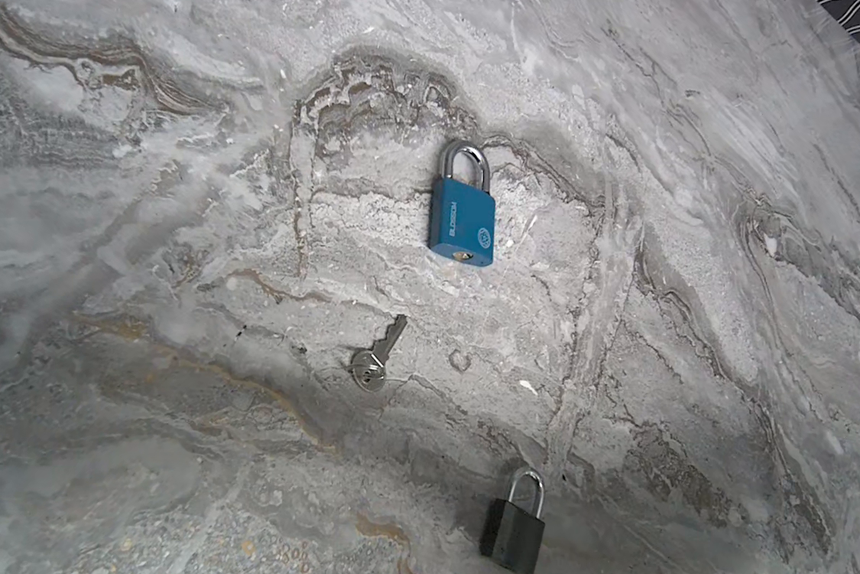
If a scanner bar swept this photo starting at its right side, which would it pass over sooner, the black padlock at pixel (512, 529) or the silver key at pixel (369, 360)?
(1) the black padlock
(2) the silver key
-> 1
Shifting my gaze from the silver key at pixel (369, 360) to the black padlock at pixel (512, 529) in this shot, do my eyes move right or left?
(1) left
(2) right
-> 2
